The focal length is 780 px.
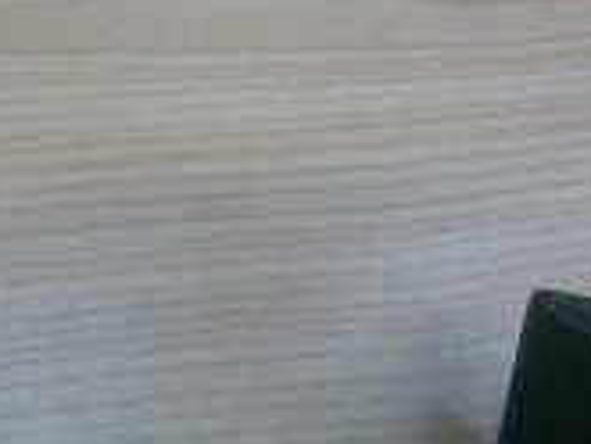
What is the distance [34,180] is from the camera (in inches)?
4.72

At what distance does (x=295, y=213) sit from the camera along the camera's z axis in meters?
0.127

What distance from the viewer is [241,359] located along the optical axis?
11.2 cm

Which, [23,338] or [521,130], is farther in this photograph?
[521,130]

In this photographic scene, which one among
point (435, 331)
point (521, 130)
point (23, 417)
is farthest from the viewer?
point (521, 130)

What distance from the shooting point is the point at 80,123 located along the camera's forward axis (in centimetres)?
12.7

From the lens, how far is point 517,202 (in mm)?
136

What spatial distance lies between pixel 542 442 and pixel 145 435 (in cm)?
4.9

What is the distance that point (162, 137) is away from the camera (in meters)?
0.129

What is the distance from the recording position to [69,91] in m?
0.130

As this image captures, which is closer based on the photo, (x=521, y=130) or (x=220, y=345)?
(x=220, y=345)

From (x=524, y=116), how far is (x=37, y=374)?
3.64 inches

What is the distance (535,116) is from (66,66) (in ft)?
0.263

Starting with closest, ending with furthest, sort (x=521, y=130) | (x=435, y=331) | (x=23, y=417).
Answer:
(x=23, y=417) < (x=435, y=331) < (x=521, y=130)

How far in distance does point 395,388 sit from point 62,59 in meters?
0.077

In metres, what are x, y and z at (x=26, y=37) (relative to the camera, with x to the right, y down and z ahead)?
(-0.047, -0.033, 0.134)

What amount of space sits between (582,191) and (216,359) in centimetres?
6.7

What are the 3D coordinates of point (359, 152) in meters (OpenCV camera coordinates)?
(0.010, -0.011, 0.135)

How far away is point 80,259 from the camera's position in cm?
11.5

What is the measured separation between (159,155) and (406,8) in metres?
0.056

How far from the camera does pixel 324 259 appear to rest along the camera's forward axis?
0.405ft

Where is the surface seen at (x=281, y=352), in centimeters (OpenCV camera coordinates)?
(-0.2, 1.9, 11.4)

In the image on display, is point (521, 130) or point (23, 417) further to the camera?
point (521, 130)
